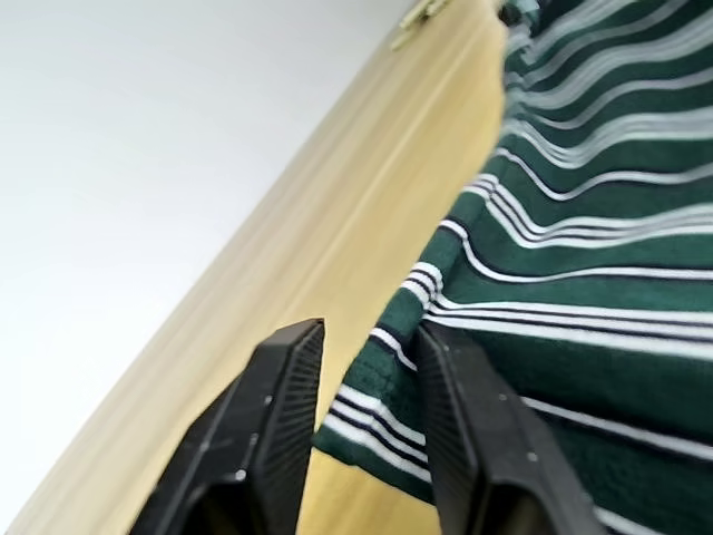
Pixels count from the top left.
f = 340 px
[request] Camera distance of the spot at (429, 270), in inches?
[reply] 4.0
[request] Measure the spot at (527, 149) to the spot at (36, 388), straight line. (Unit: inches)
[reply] 23.8
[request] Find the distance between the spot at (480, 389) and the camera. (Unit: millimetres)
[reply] 60
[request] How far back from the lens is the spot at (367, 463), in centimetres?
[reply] 8.5
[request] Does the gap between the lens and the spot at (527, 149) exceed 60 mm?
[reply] Yes
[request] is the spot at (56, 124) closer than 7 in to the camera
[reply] No
